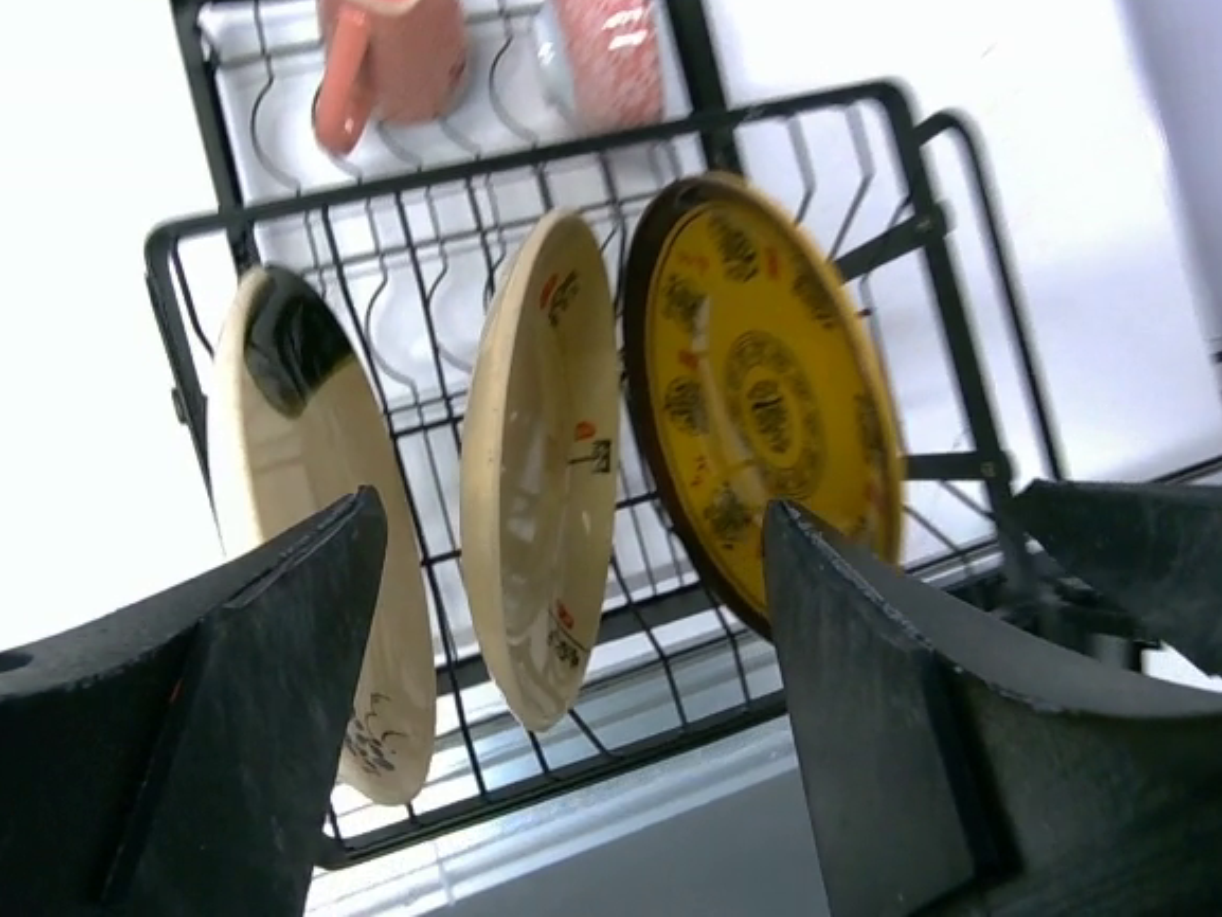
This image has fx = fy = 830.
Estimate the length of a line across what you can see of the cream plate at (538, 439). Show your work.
Actual size ~ 13.4 cm
Edge pixels: (532, 729), (547, 217)
Size in the image = sqrt((547 - 532)**2 + (729 - 217)**2) = 512 px
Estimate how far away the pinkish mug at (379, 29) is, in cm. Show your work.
Actual size ~ 7.2 cm
Edge pixels: (321, 27), (465, 32)
Size in the image = sqrt((465 - 321)**2 + (32 - 27)**2) = 144 px
Depth = focal length * actual size / size in the image = 830 * 7.2 / 144 = 41.5 cm
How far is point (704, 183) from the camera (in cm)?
23.6
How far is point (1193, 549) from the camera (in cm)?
17.9
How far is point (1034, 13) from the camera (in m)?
0.606
